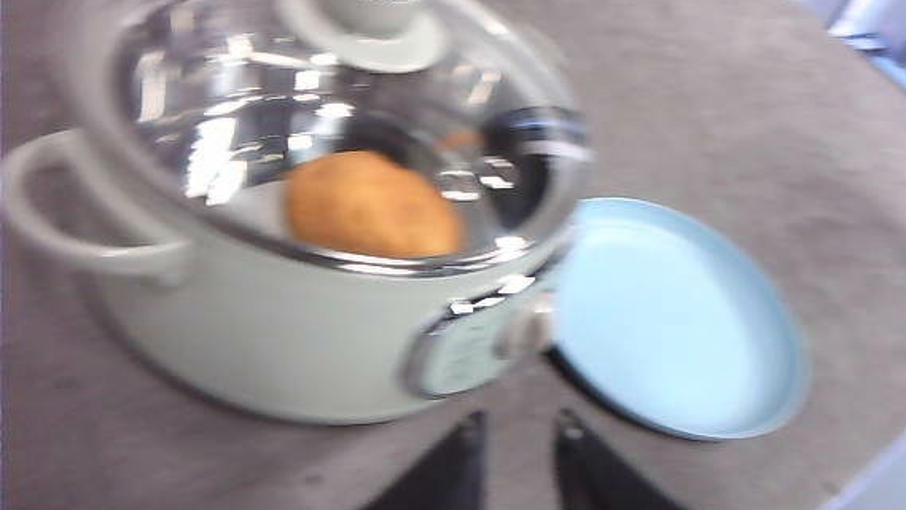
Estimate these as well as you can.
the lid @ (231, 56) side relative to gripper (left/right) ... Left.
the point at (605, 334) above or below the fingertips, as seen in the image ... Above.
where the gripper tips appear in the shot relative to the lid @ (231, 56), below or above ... Below.
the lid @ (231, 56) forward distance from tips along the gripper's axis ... 28.4 cm.
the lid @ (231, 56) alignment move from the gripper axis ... Left 15.2 cm, then up 5.2 cm.
